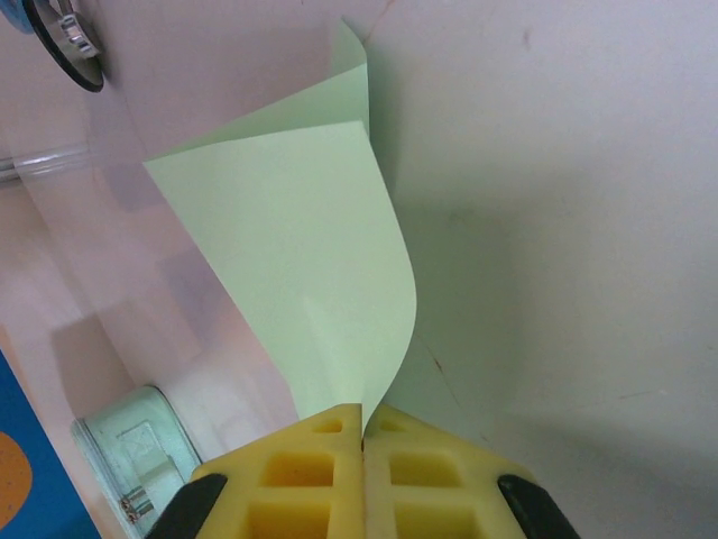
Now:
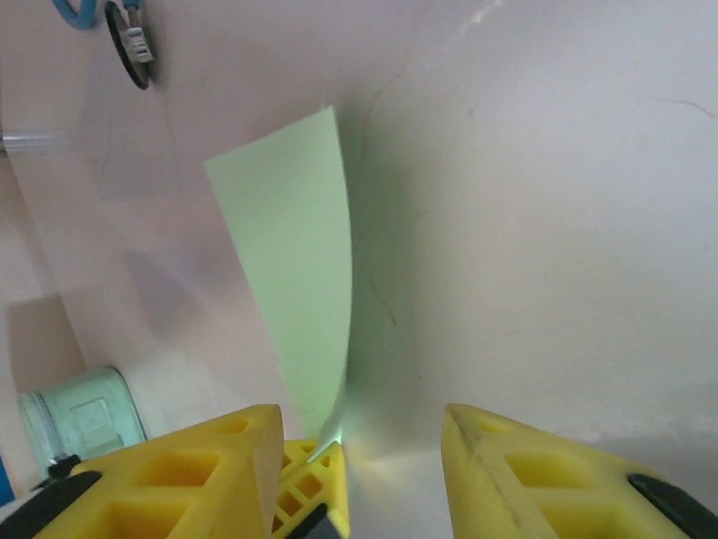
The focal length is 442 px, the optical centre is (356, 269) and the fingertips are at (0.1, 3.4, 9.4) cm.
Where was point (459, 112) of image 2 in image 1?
[501, 40]
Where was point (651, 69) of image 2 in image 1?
out of view
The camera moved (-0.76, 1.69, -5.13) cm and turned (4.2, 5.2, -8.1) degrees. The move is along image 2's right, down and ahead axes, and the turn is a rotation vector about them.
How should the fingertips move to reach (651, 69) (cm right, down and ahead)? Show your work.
Match in image 1: out of view, so can't triangulate
Depth by eye ≈ 9.5 cm
Right of the camera = (x - centre x) · depth / focal length = (651 - 356) · 9.5 / 442 = 6.3 cm
Down from the camera = (y - centre y) · depth / focal length = (69 - 269) · 9.5 / 442 = -4.3 cm
Offset = (right, down, depth) - fingertips = (6.3, -4.3, 9.5) - (0.1, 3.4, 9.4) = (6.2, -7.7, 0.1) cm
Between the fingers? no
